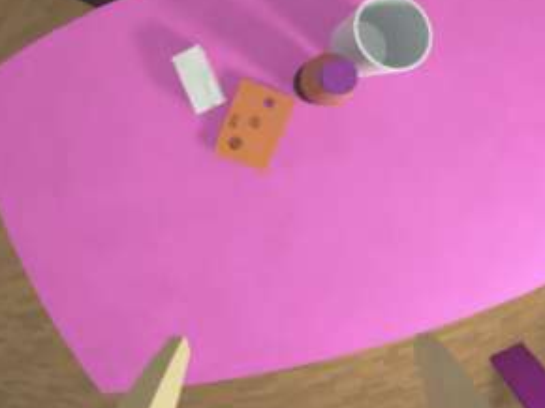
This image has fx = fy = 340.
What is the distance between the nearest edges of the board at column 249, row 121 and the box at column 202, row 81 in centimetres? 0.8 cm
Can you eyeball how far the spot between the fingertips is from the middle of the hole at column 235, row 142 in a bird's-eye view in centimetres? 5.5 cm
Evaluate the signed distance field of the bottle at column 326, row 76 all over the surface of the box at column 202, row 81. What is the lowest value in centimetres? 8.2 cm
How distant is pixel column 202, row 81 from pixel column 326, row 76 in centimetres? 15.8 cm
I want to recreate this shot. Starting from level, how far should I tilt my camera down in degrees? 72°
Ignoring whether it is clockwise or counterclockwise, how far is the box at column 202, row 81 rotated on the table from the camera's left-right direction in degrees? 67°
